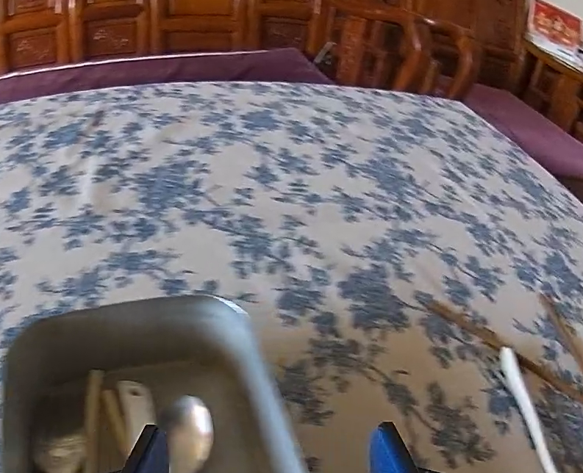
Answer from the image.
Estimate the camera's range to the surface at x=434, y=440. -> 23.5cm
dist the floral cloth located at x=162, y=203 to the white spoon located at x=541, y=446? -> 34.6cm
Estimate the camera's range to the grey metal tray located at x=273, y=409. -> 18.6cm
What's the distance from my viewpoint to the white spoon located at x=541, y=446? -> 23.3cm
Let me know the depth of the steel spoon located at x=188, y=435. -> 19.5cm
Check which of the surface at x=392, y=391 and the surface at x=446, y=302 is farther from the camera. -> The surface at x=446, y=302
Estimate depth: the floral cloth located at x=162, y=203. -> 38.0cm
